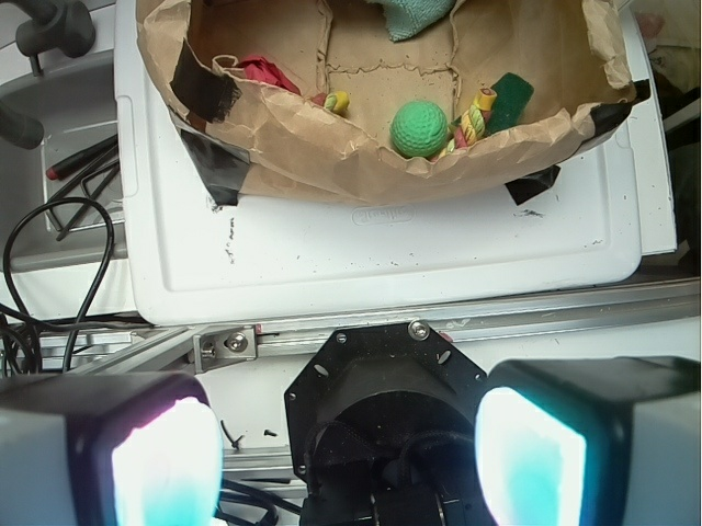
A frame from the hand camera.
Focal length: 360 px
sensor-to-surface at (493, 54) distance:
26.0 centimetres
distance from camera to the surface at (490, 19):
25.5 centimetres
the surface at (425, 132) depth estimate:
24.7 centimetres
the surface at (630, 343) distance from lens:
29.1 centimetres
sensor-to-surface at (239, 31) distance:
27.0 centimetres
